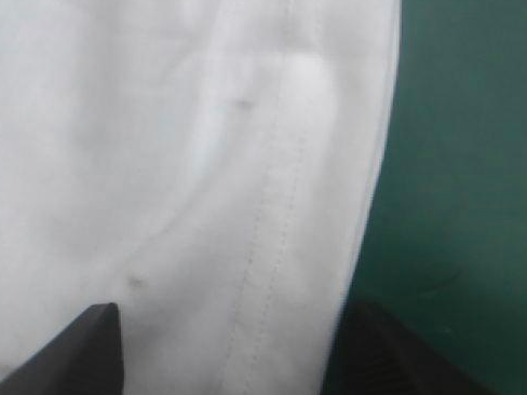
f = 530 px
1. For alignment with the T-shirt at [97, 131], what lateral step should the arm take, in centimetres? Roughly is fine.
3 centimeters to the left
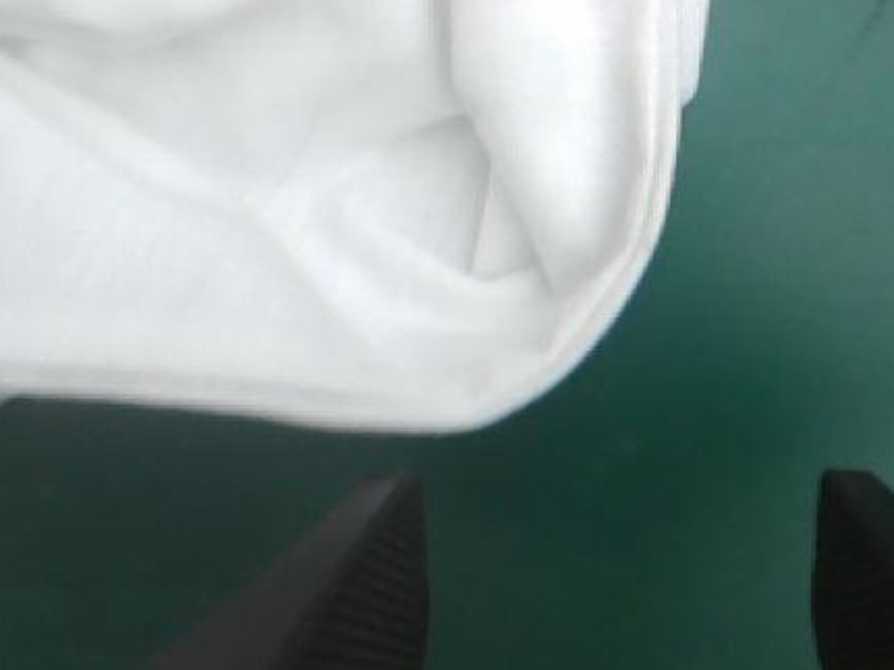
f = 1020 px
2. For alignment with the T-shirt at [295, 117], what lateral step should the arm take, in centimetres? Roughly is fine.
5 centimeters to the left
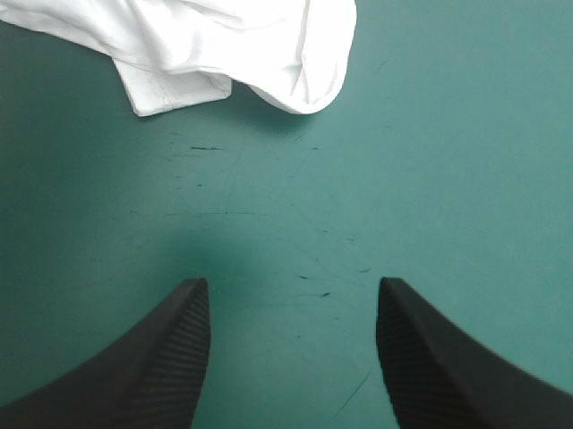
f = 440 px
3. For alignment with the cover at [260, 49], what lateral step should the arm take, in centimetres? Roughly is fine.
2 centimeters to the left
